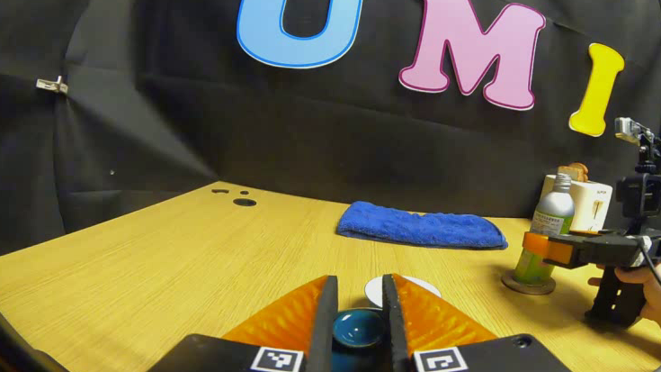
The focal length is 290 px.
Let me know the depth of the point at 433,223. I need it in centimetres.
62
Let me know the depth of the point at 122,144. I need it in centimetres.
61
Let me know the depth of the point at 563,223. I need it in centimetres.
32
Let me know the depth of the point at 513,70. I need it in centimetres.
57
Let me know the depth of the point at 393,294. I need it in centimetres.
13
Let me know the depth of the point at 571,160. I need it in centimetres.
65
What's the distance to the point at 231,221 from the camera position (centimetres)?
56
